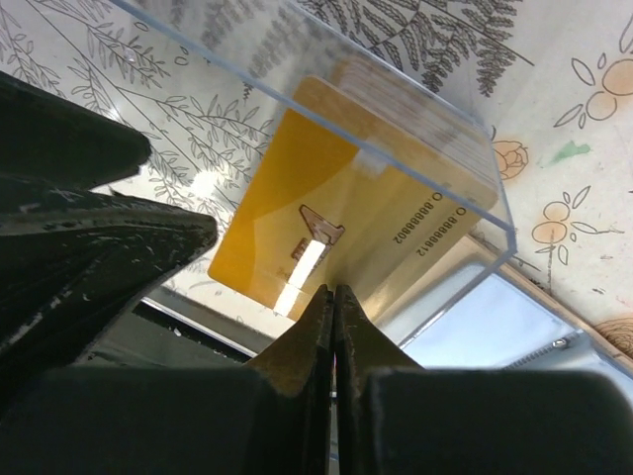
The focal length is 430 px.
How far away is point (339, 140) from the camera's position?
0.114 meters

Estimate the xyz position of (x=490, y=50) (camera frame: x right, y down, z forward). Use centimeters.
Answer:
(5.5, -5.9, 13.2)

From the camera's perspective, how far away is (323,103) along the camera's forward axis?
111 millimetres

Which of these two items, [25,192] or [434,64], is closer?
[25,192]

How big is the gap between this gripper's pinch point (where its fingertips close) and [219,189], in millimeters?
76

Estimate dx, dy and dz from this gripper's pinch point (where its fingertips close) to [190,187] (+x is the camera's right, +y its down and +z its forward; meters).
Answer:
(-0.063, -0.042, 0.045)

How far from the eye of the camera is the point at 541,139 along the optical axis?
145 millimetres

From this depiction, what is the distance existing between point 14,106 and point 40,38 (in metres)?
0.076

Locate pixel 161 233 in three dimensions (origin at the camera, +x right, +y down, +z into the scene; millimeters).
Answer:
(-41, -1, 115)

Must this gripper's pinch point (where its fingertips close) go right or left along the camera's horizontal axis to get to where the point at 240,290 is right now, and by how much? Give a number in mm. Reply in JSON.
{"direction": "left", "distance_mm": 34}

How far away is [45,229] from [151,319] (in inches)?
7.31

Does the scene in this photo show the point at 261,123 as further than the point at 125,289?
Yes

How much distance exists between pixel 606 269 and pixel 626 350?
0.054 m

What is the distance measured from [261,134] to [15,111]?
0.263 feet

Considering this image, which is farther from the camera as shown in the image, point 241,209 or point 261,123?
point 261,123

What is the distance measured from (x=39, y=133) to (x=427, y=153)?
0.345 ft

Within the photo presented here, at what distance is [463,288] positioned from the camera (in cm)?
18.3

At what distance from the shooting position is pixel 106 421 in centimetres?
3.3

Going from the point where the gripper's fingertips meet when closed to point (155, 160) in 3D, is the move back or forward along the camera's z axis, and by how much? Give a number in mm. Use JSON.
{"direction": "forward", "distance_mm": 40}

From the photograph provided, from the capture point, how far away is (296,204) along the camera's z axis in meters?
0.131

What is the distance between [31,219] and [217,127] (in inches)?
3.96

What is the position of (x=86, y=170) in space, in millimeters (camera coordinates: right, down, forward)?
(-71, -21, 135)

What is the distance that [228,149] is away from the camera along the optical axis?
0.177m

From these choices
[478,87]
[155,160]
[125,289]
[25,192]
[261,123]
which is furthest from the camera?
[155,160]

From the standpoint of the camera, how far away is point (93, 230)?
0.098 meters

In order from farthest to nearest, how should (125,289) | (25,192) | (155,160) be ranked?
(155,160), (125,289), (25,192)

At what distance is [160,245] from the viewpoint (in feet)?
0.389
